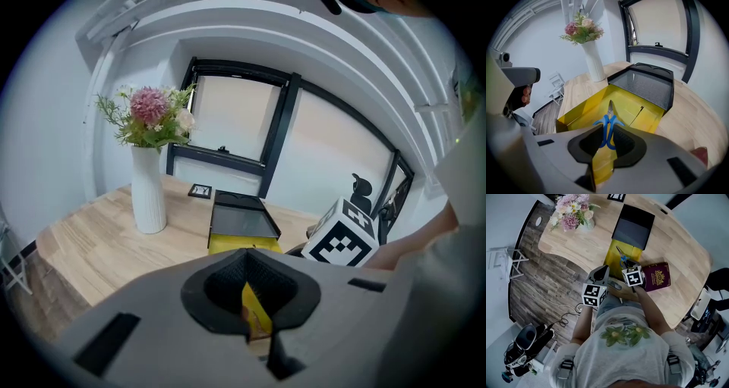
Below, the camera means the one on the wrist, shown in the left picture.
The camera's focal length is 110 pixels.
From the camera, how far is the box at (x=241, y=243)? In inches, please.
13.0 inches

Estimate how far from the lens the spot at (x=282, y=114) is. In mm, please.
769 millimetres

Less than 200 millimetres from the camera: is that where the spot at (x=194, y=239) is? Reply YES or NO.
NO

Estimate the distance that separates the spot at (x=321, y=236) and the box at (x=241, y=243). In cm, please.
26.2 centimetres

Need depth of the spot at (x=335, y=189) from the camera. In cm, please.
101.2 centimetres

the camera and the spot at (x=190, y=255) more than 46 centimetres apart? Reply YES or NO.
NO

